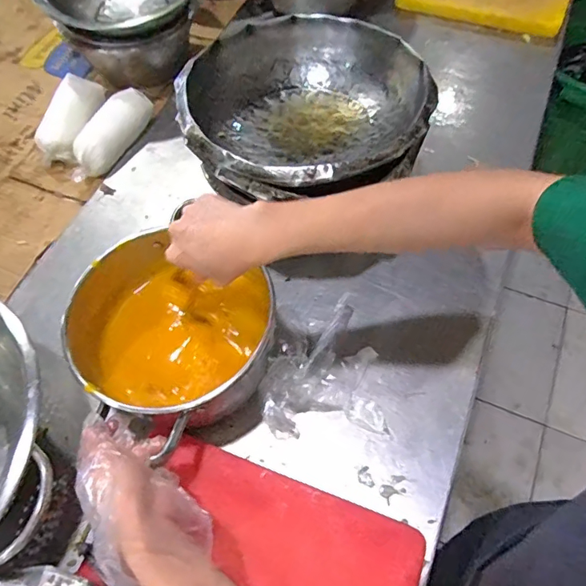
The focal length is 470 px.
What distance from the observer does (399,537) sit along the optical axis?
442 mm

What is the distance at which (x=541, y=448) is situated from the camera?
4.437 feet

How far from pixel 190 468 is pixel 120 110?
21.60 inches

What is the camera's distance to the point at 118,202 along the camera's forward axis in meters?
0.708

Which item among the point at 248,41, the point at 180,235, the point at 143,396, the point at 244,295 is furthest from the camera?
the point at 248,41

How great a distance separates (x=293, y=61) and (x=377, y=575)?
61.7cm

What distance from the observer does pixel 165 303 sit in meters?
0.552

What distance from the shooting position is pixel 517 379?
4.637 feet

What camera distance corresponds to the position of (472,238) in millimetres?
355

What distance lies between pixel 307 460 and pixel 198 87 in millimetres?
449

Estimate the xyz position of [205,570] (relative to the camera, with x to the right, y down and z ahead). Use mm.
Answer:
(-62, 197, 335)

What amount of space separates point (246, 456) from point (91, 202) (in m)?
0.453

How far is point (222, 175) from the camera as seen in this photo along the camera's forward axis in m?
0.493

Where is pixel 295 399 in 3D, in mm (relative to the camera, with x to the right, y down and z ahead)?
(3, 115, 512)

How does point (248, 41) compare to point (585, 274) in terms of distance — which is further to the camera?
point (248, 41)

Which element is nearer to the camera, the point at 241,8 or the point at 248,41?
the point at 248,41

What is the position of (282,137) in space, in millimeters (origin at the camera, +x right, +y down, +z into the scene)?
(-14, -201, 609)

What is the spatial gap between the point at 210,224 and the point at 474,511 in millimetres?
1168

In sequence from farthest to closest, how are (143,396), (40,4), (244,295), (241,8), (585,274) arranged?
(241,8) > (40,4) > (244,295) > (143,396) > (585,274)

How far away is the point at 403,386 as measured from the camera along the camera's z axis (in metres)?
0.546

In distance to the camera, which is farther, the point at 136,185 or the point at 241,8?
the point at 241,8

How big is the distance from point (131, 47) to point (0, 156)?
11.19 inches

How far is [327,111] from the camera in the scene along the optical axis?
63.1cm
